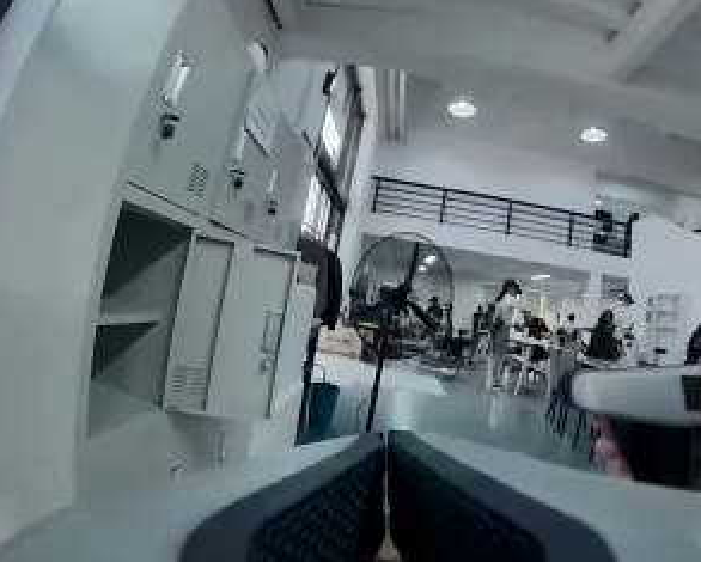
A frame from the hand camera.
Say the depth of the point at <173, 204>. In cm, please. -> 70.5 centimeters.
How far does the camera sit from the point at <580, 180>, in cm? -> 476.9 centimeters.
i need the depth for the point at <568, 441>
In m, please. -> 2.739 meters.
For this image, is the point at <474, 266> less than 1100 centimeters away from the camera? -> Yes.
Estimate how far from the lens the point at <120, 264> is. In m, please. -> 0.837 meters.
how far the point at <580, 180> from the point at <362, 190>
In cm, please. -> 340.3 centimeters.
